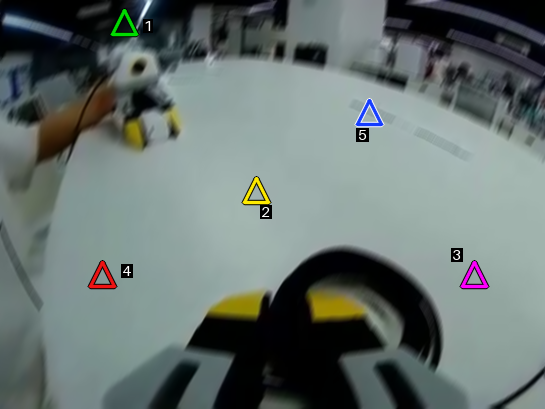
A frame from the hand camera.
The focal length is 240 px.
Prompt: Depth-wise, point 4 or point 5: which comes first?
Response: Should be point 4.

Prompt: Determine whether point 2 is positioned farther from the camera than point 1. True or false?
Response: false

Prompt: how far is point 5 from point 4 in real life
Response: Just about 0.522 meters.

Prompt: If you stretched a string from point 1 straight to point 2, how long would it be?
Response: Somewhere around 7.195 meters.

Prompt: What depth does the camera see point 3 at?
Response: 0.130 meters from the camera.

